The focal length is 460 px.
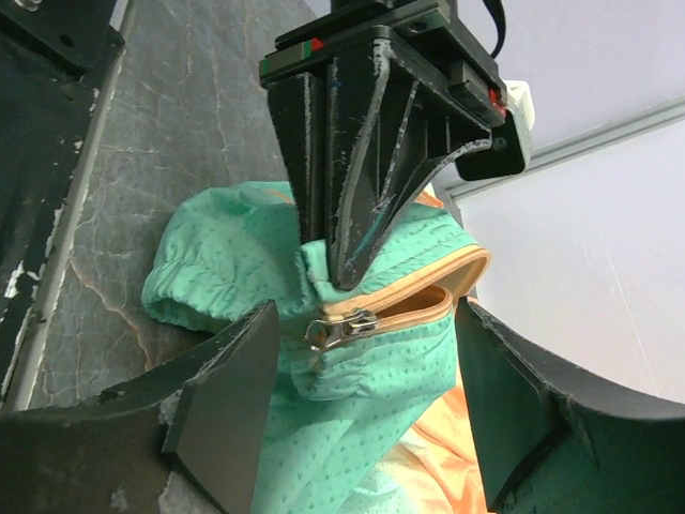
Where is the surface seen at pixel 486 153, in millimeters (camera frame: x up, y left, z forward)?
(60, -83, 262)

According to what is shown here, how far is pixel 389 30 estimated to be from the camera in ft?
0.499

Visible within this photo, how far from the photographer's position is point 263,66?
7.29 inches

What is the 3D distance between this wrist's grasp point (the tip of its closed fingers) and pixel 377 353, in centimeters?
4.1

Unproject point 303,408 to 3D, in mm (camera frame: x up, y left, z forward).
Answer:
(-64, 16, 196)

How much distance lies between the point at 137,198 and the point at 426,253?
0.518 feet

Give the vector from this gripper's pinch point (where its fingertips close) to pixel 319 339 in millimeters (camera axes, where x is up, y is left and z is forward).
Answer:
(-12, 16, 13)

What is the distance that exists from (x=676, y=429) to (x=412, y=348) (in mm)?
155

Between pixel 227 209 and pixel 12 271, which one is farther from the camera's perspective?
pixel 227 209

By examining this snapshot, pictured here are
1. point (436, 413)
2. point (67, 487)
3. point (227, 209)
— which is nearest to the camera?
point (67, 487)

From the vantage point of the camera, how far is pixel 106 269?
0.729 feet

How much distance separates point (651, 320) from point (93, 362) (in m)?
0.783

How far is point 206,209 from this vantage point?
23.9 cm

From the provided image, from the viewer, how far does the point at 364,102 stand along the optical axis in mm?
152

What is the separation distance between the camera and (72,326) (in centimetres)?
20.1

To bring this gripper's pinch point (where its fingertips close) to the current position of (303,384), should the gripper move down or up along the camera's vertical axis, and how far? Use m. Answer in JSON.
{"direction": "down", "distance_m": 0.031}

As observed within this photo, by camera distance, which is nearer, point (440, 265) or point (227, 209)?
point (440, 265)

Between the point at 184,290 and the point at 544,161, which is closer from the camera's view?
the point at 184,290

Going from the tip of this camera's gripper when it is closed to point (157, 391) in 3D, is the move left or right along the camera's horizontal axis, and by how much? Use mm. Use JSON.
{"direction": "left", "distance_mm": 39}

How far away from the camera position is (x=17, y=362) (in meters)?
0.180

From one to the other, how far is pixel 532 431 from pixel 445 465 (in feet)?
1.425

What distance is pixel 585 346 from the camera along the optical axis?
2.428 ft

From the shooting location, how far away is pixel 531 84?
0.759 meters

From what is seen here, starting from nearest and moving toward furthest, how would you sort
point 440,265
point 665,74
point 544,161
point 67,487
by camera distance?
1. point 67,487
2. point 440,265
3. point 665,74
4. point 544,161

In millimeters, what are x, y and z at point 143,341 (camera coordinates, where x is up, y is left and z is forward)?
(-40, 95, 227)

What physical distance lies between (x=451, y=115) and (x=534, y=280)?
27.97 inches

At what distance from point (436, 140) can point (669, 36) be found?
734mm
